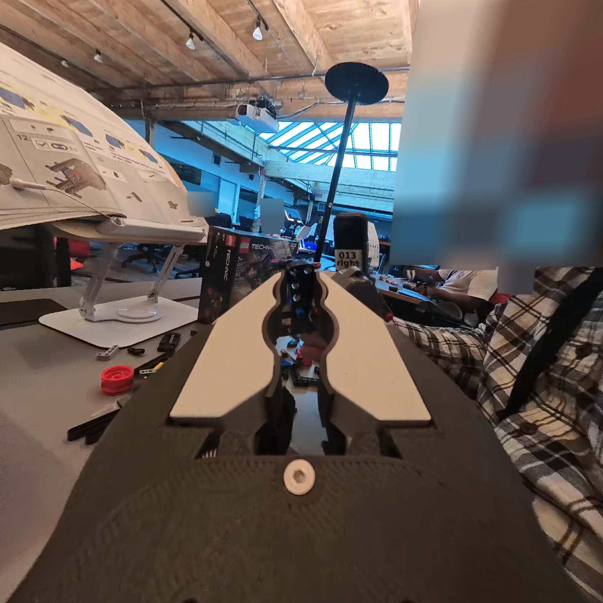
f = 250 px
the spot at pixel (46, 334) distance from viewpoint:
14.3 in.
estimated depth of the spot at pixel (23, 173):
10.9 in.
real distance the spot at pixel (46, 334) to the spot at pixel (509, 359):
25.1 in.
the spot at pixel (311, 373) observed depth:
16.2 in.
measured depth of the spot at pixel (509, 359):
12.9 in.
